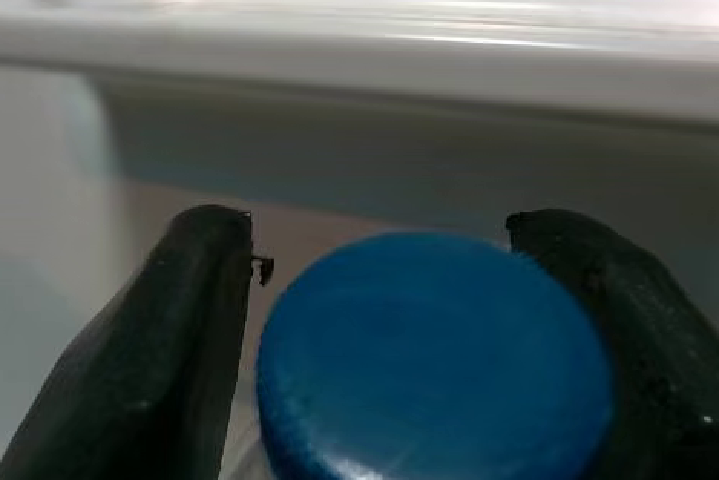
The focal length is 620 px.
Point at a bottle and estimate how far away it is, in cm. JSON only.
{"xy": [436, 379], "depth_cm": 6.0}
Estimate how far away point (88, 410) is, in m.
0.06
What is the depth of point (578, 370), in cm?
6.2
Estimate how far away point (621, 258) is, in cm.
7.0
